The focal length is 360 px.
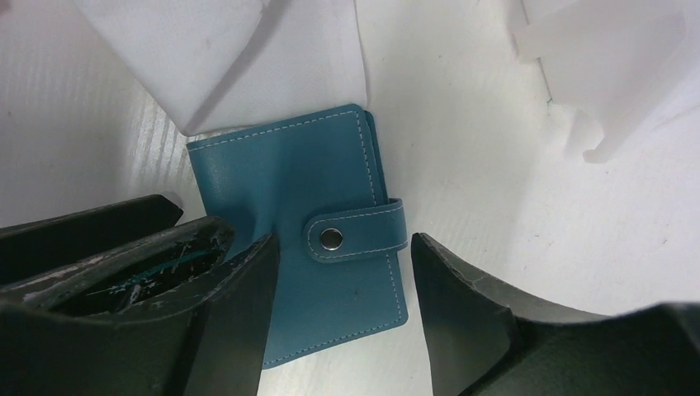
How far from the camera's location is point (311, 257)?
6.12 inches

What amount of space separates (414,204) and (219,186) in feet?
0.290

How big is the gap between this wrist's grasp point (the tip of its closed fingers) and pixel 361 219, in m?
0.011

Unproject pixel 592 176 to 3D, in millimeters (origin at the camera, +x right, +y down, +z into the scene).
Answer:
(125, -12, 181)

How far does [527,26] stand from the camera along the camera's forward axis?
0.158 m

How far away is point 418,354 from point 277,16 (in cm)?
17.2

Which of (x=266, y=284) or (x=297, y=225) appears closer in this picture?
(x=266, y=284)

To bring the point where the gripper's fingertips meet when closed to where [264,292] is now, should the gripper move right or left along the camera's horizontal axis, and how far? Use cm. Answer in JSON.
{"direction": "left", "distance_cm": 2.7}

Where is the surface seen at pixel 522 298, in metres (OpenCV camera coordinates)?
(0.040, 0.023, 0.081)

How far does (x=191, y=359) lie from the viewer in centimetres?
6.7

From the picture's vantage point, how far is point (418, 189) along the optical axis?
6.66 inches

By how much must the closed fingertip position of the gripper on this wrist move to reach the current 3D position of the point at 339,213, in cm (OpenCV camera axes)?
(-0.2, -1.1, 0.1)

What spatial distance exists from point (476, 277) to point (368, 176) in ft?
0.232

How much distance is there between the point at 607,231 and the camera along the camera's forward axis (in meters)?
0.188

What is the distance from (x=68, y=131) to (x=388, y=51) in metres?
0.137

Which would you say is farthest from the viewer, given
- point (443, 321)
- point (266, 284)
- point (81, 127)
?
point (81, 127)

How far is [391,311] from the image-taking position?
166mm

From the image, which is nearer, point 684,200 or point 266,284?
point 266,284

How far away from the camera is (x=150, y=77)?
13.3 centimetres

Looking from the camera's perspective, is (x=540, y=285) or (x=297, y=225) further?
(x=540, y=285)

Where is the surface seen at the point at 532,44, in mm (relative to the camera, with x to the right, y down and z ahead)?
(81, -68, 156)

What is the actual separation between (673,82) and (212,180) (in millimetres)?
159

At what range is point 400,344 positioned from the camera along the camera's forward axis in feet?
0.600

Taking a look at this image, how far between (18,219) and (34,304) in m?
0.095

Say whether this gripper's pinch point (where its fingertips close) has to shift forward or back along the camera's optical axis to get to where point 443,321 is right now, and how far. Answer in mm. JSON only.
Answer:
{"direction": "back", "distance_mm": 47}

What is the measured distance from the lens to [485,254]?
18.0 cm

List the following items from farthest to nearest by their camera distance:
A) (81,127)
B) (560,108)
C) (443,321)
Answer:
(560,108) → (81,127) → (443,321)
